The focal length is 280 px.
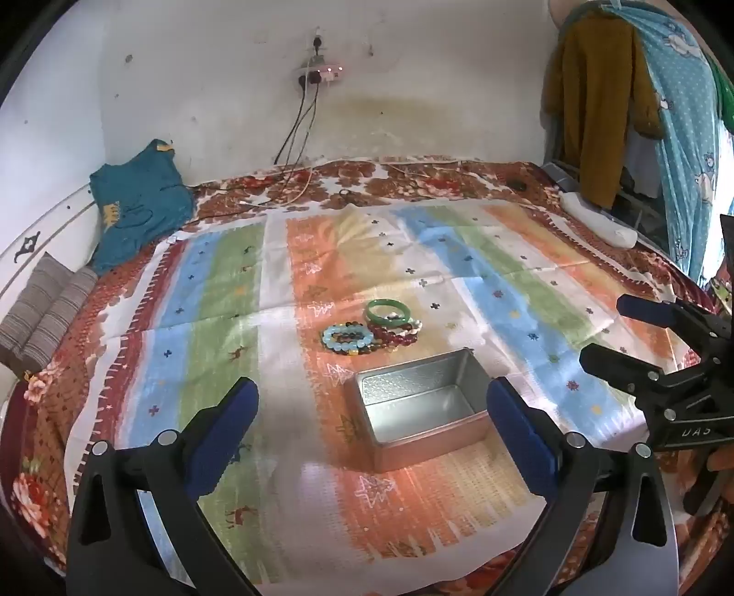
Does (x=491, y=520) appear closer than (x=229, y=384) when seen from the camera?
Yes

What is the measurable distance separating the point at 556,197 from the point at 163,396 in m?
1.447

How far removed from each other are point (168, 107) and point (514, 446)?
1336mm

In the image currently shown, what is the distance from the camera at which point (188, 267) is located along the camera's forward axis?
0.558 metres

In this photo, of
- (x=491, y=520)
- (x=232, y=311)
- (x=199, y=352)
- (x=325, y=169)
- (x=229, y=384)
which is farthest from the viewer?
(x=325, y=169)

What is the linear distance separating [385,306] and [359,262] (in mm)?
141

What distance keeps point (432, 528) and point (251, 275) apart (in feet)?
1.715

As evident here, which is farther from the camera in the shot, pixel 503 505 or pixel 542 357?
pixel 542 357

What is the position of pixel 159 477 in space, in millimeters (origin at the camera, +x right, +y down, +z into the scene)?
(-55, 45, 47)

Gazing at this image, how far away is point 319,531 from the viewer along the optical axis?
0.637 feet

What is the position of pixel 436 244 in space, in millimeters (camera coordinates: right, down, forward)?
(153, -138, 644)

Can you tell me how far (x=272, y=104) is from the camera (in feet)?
2.723

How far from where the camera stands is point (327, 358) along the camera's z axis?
387mm

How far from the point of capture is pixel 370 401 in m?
0.317

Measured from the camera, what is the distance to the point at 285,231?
26.78 inches

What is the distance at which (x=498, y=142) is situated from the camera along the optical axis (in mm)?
1106

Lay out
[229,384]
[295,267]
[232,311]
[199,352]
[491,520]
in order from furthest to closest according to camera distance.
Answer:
1. [295,267]
2. [232,311]
3. [199,352]
4. [229,384]
5. [491,520]

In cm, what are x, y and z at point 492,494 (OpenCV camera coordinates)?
(12.4, 19.6, 22.0)

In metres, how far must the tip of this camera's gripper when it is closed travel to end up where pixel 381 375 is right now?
0.176

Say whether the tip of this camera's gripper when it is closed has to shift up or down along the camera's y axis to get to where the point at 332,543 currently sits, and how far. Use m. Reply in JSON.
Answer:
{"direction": "down", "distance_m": 0.183}

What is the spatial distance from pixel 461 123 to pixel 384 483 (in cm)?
131.4

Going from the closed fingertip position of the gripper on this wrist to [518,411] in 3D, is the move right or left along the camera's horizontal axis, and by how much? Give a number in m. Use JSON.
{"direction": "right", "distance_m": 0.050}

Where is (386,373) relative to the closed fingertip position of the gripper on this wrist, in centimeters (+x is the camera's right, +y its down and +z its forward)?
(1.6, 4.3, 17.1)

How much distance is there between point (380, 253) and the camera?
0.610 metres

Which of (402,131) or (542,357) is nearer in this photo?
(542,357)

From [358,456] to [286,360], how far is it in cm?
16.8

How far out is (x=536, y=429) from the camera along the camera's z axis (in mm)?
70
